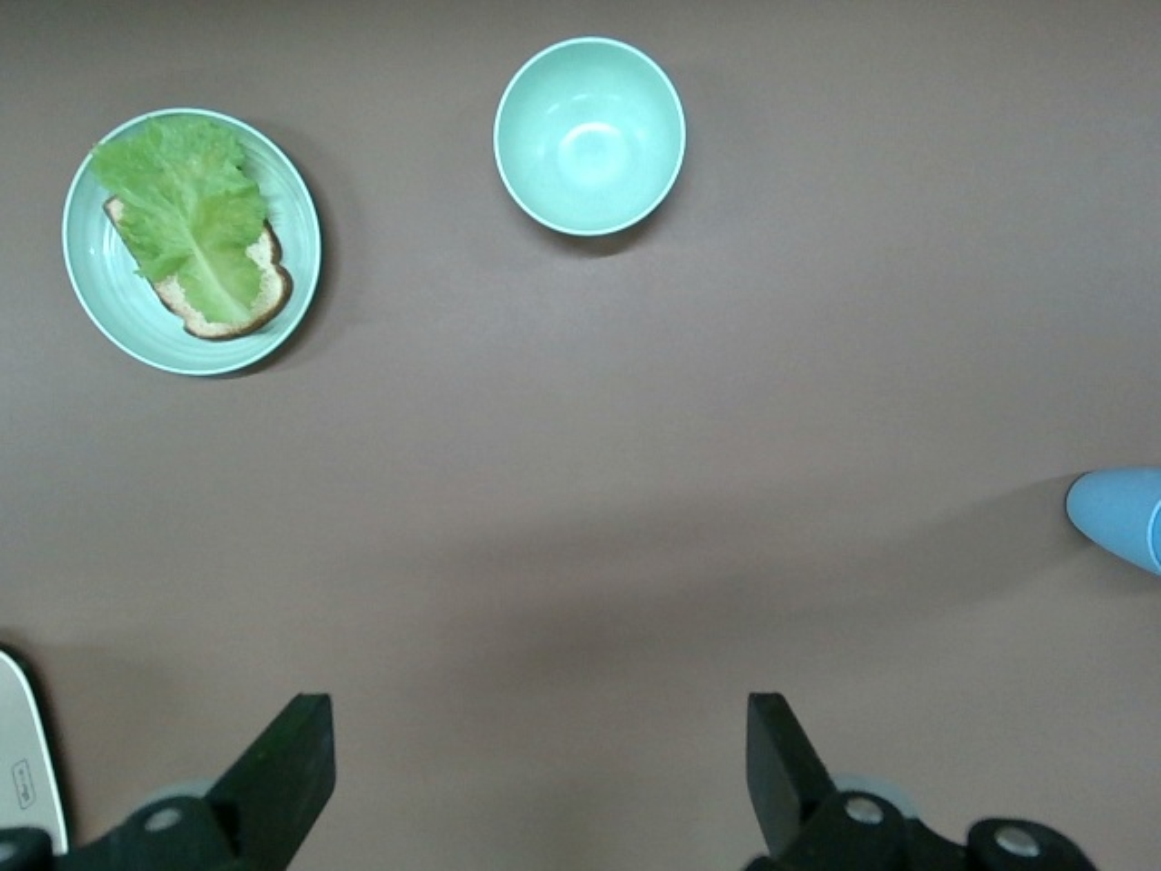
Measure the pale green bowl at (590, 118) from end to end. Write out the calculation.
Real size ≈ 13.1 cm
Edges: (589, 37), (589, 234)
Size in the image = 234 − 37 = 197 px
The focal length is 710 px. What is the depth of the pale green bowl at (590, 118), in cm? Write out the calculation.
Depth = focal length × real size / size in the image = 710 × 13.1 / 197 = 47.2 cm
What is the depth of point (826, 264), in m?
0.543
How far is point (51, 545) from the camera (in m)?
0.581
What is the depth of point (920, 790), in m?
0.589
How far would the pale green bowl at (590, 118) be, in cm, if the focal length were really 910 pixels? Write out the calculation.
Depth = focal length × real size / size in the image = 910 × 13.1 / 197 = 60.5 cm
